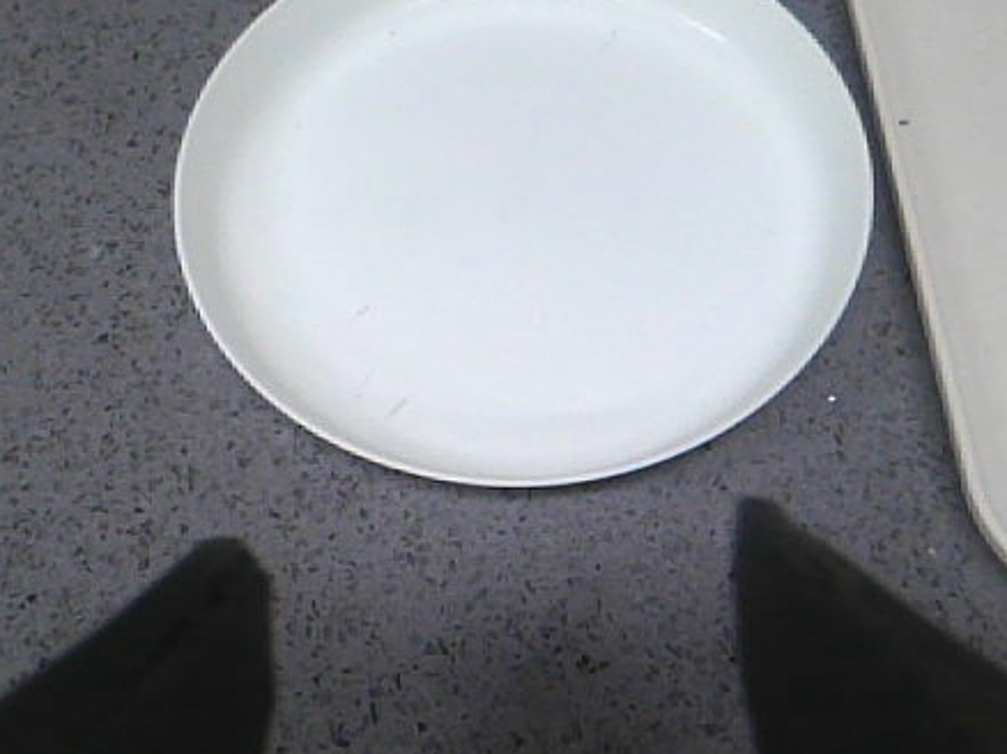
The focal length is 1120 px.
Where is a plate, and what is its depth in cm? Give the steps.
Location: (523, 196)
Opposite edges: (175, 202), (870, 202)
Size in the image = 870 - 175 = 695 px
Real size ≈ 18.2 cm
Distance from the camera = focal length · real size / size in the image = 1120 · 18.2 / 695 = 29.3 cm
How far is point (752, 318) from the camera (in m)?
0.29
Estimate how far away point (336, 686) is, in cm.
25.7
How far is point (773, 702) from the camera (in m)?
0.11
